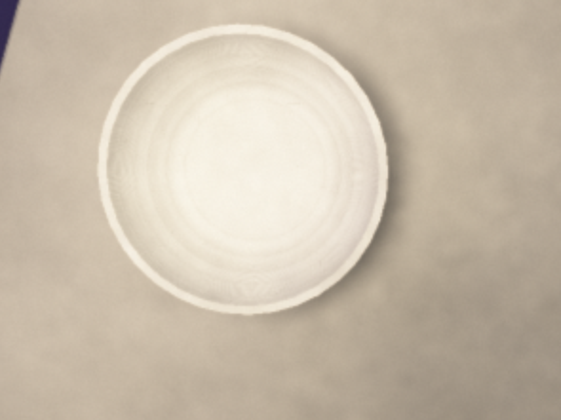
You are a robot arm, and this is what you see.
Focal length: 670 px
So is point (548,407) further from the camera than 13 centimetres, would you say? Answer yes or no. -> Yes.
is point (160,415) closer than 10 centimetres to the camera
Answer yes or no. -> No.
Depth of the bowl at pixel (242,170) from the viewer? Roughly is fine. -> About 27 centimetres.
Next, the distance between point (160,415) and the bowl at pixel (242,170). Roughly is fine. -> About 11 centimetres.
Could you work out the distance between point (548,407) and point (362,25)? Roughly is fine. -> About 17 centimetres.
How far do you reckon point (426,187) is from point (14,105)? Roughly is fine. -> About 17 centimetres.
Say the depth of point (14,105). Roughly is fine. -> About 28 centimetres.
